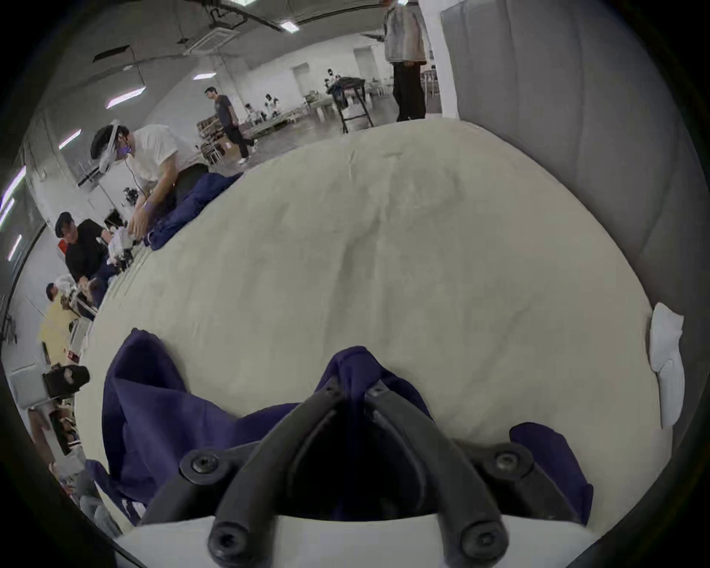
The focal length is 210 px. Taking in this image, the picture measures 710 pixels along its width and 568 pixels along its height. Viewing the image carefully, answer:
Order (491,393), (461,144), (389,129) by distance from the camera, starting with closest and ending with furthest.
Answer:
(491,393) → (461,144) → (389,129)

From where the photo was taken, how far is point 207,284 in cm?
27.1

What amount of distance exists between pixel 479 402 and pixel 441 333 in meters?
0.062

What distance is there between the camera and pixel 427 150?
1.158 ft

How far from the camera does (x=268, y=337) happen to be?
7.45 inches

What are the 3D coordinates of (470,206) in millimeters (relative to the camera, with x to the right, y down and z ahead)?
(143, -96, 224)

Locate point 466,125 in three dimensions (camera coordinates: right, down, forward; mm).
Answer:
(319, -456, 434)

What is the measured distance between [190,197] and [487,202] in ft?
2.678

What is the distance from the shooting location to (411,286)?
7.15 inches

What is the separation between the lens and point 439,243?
0.203 meters

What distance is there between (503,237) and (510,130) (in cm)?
33.3

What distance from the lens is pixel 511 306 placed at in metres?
0.146

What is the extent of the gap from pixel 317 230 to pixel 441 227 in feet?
0.503

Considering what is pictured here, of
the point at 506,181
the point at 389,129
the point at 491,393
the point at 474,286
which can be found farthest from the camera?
the point at 389,129

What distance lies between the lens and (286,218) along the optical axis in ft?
1.017

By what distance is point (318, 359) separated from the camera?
0.544 feet

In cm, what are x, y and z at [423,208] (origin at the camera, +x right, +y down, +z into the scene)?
(8.5, -9.4, 24.1)

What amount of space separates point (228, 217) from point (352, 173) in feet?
0.936

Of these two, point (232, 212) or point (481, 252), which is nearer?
point (481, 252)

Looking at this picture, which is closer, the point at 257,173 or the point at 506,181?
the point at 506,181

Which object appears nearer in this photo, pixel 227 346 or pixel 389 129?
pixel 227 346

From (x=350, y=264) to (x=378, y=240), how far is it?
0.138ft

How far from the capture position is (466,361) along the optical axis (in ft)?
0.448
